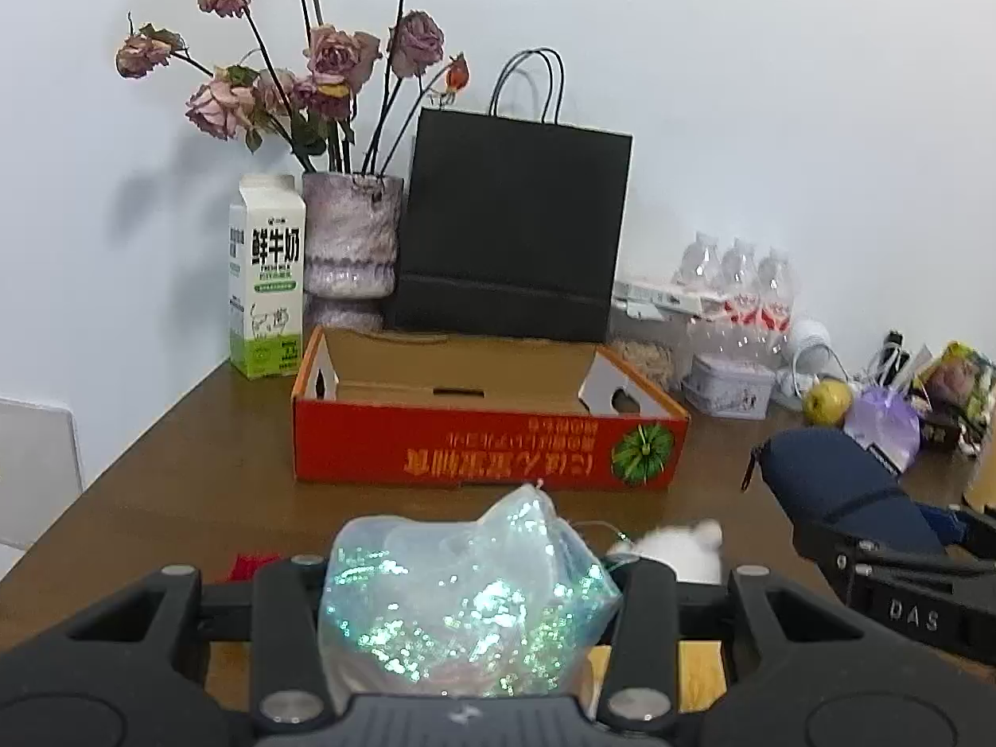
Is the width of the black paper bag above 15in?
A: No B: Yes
A
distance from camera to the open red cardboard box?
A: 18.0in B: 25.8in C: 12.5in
A
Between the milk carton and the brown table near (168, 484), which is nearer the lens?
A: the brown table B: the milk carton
A
